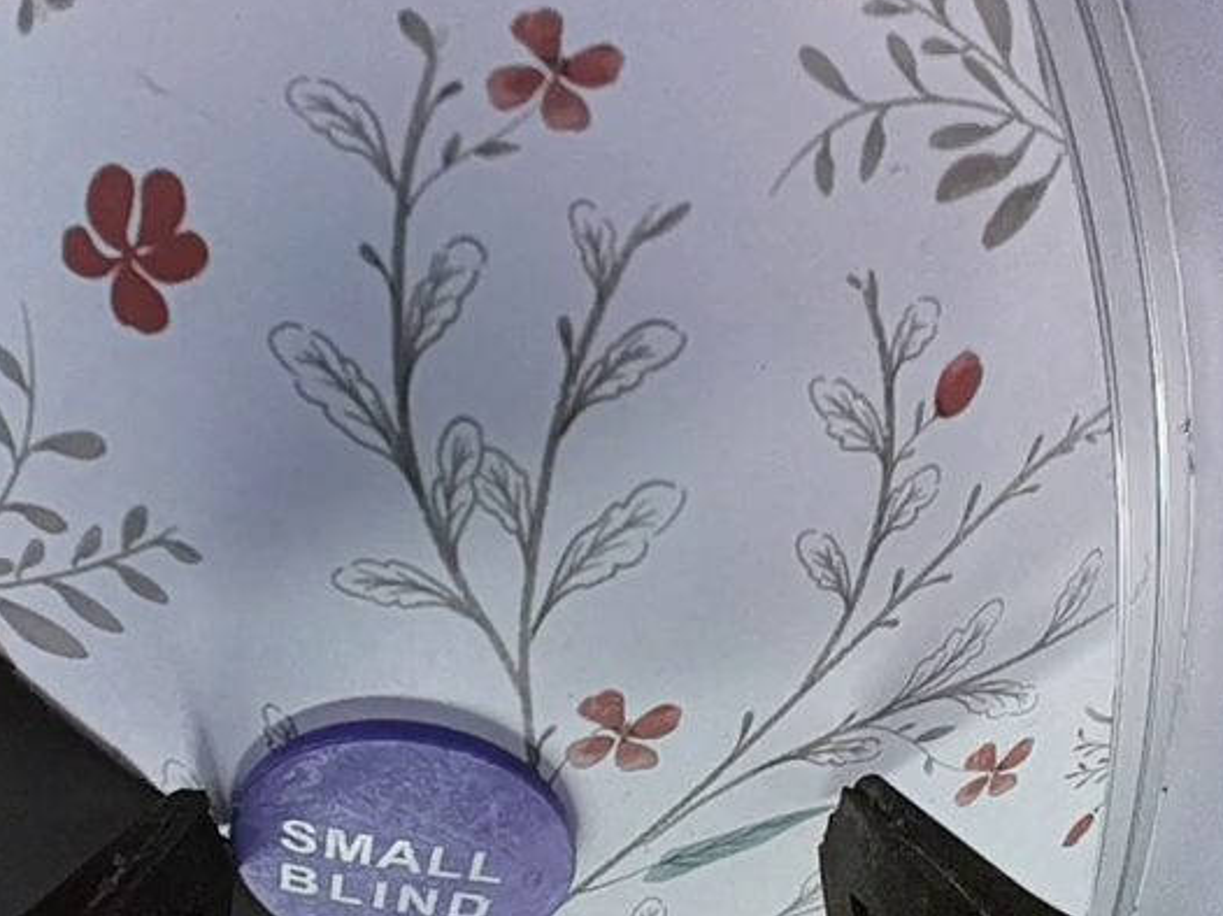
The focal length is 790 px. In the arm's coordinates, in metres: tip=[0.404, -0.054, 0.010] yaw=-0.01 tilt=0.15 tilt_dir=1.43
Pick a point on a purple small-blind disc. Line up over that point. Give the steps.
Purple small-blind disc: at (405, 842)
Going straight down, the gripper lands at: (526, 831)
Error right in the image ≈ -0.016 m
Error up in the image ≈ -0.001 m
Image right, in the arm's axes = (cos(yaw), sin(yaw)) = (cos(-0.01), sin(-0.01)) = (1.000, -0.010)
Image up, in the arm's axes = (-sin(yaw), cos(yaw)) = (0.010, 1.000)
Move = error right × image right + error up × image up = -0.016 × (1.000, -0.010) + (-0.001) × (0.010, 1.000) = (-0.016, -0.001) m
Target = tip + move = (0.404, -0.054) + (-0.016, -0.001) = (0.388, -0.055) m
Distance to move = √((-0.016)² + (-0.001)²) = 0.016 m
Lined up already (within 0.02 m)? 0.016 < 0.02, so yes
